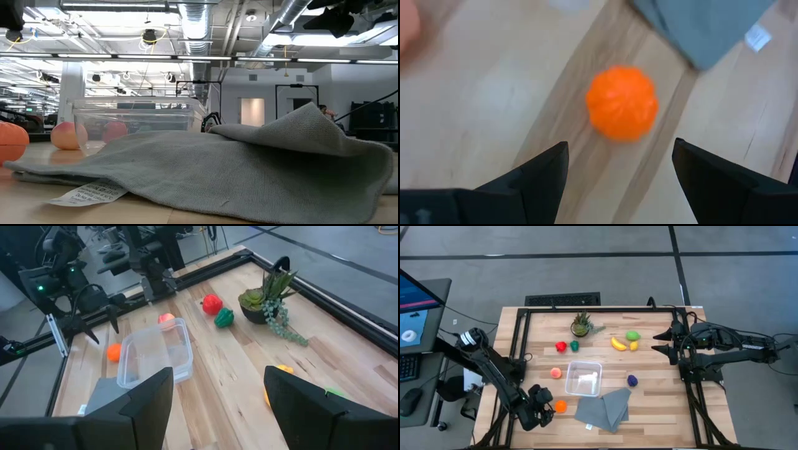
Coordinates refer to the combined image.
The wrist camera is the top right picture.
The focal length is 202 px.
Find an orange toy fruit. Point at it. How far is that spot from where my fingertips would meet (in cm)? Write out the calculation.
Where the fingertips would meet: at (619, 149), depth ≈ 11.0 cm
Orange toy fruit: at (622, 102), depth ≈ 12.9 cm
Ahead = object depth - fingertip depth = 12.9 - 11.0 = 1.9 cm
Right of the fingertips ≈ 0.4 cm
Down from the fingertips ≈ -2.7 cm
Total distance = sqrt(ahead^2 + right^2 + down^2) = sqrt(1.9^2 + 0.4^2 + (-2.7)^2) = 3.3 cm
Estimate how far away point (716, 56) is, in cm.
17.9
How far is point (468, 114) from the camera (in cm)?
14.1
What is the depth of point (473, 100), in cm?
14.2
